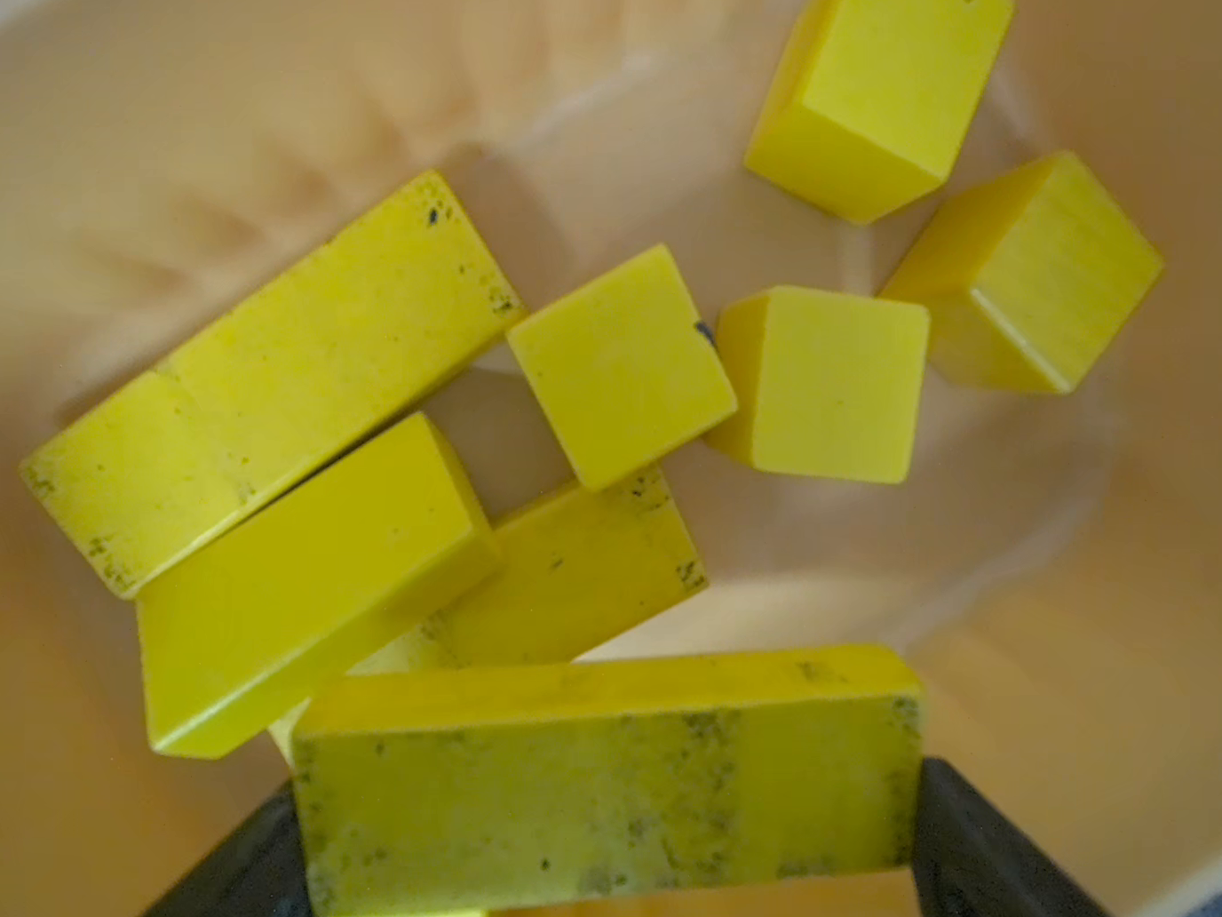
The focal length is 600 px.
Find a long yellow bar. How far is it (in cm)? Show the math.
Position in the image: (488, 788)
Edges: (298, 800), (919, 760)
Size in the image = √((919 − 298)² + (800 − 760)²) = 622 px
Physical size ≈ 8.4 cm
Depth = focal length × physical size ÷ size in the image = 600 × 8.4 ÷ 622 = 8.1 cm
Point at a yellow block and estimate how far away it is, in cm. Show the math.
Position in the image: (329, 352)
Edges: (69, 537), (482, 241)
Size in the image = √((482 − 69)² + (537 − 241)²) = 508 px
Physical size ≈ 9.0 cm
Depth = focal length × physical size ÷ size in the image = 600 × 9.0 ÷ 508 = 10.6 cm
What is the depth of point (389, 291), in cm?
11.0
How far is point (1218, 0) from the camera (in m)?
0.092
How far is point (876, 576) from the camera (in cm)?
14.2
